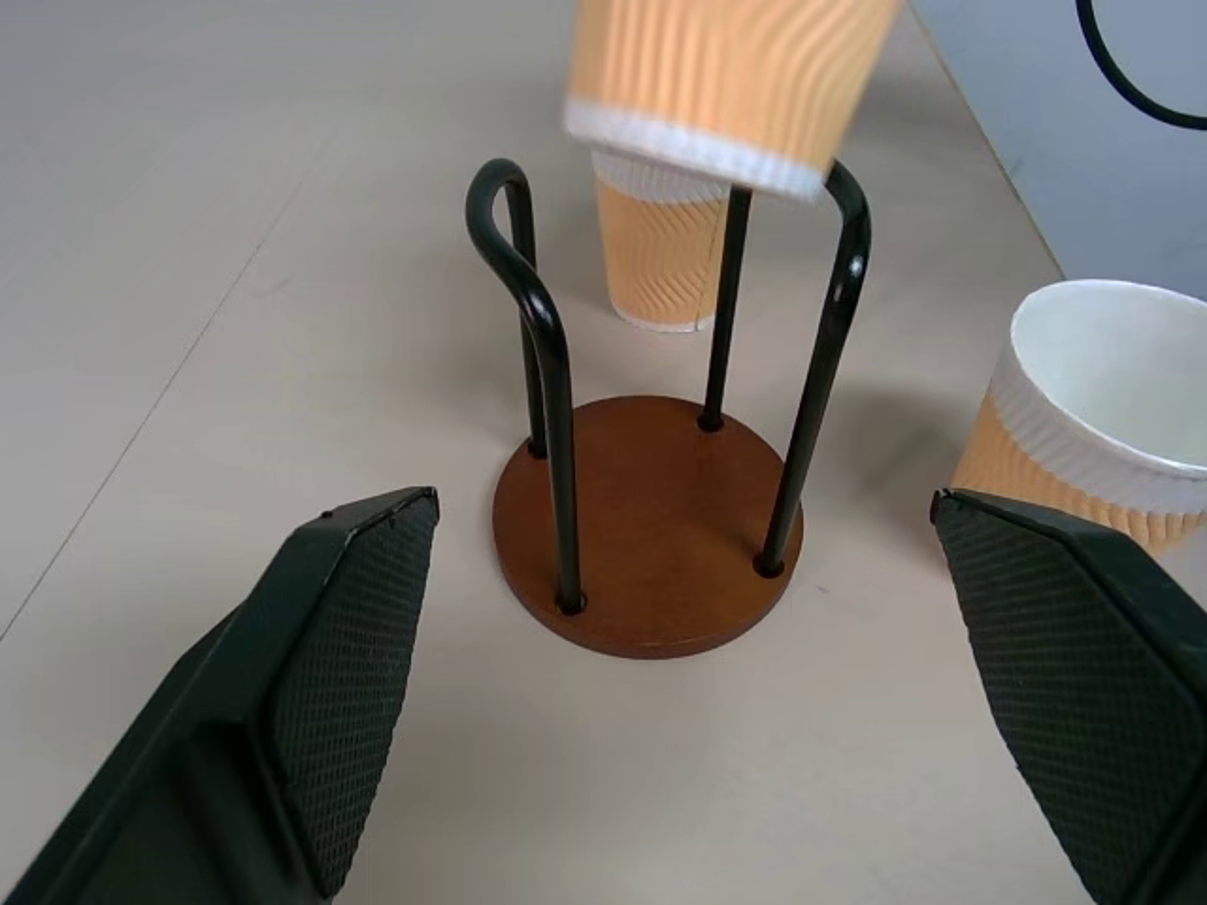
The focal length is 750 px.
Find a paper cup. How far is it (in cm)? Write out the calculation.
Position in the image: (723, 89)
Edge pixels: (568, 99), (859, 99)
Apparent span = 859 - 568 = 291 px
Physical span ≈ 5.2 cm
Distance = focal length · physical span / apparent span = 750 · 5.2 / 291 = 13.4 cm
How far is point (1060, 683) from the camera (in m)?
0.075
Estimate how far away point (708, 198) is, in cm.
26.7
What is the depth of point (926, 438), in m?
0.280
